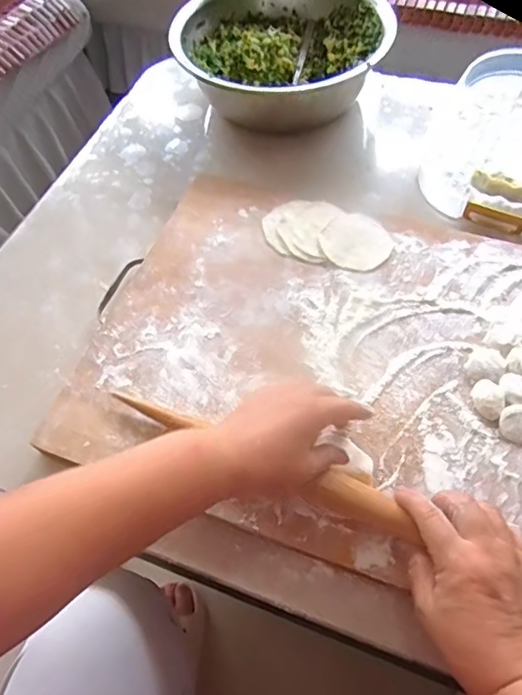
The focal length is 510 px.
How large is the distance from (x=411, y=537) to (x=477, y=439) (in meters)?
0.112

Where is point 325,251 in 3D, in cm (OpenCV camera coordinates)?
(6.7, -10.0, 53.1)

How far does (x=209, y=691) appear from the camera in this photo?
2.500 ft

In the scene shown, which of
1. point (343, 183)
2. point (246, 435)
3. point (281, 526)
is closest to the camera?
point (246, 435)

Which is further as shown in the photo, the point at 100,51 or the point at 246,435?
the point at 100,51

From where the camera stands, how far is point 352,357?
47.1 centimetres

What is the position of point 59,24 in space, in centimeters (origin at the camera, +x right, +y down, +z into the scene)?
(-40.9, -65.8, 104.0)

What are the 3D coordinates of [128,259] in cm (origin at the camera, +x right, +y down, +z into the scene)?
(-14.3, -9.5, 55.8)

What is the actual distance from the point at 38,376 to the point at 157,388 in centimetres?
13.0

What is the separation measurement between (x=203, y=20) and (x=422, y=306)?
1.653 ft

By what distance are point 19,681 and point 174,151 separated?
1.892 ft

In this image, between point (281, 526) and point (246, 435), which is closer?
point (246, 435)

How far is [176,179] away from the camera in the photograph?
0.637 meters

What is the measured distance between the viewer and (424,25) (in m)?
0.938

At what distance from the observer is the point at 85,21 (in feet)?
3.567

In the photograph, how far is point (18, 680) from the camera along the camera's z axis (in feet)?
1.274

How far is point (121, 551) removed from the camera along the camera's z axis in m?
0.292

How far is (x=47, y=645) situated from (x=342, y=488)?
0.841 feet

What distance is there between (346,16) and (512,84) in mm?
243

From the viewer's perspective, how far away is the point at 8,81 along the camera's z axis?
98.4 cm

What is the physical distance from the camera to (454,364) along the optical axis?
460 mm

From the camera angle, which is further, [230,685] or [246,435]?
[230,685]

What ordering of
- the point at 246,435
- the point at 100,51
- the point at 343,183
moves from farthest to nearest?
the point at 100,51
the point at 343,183
the point at 246,435
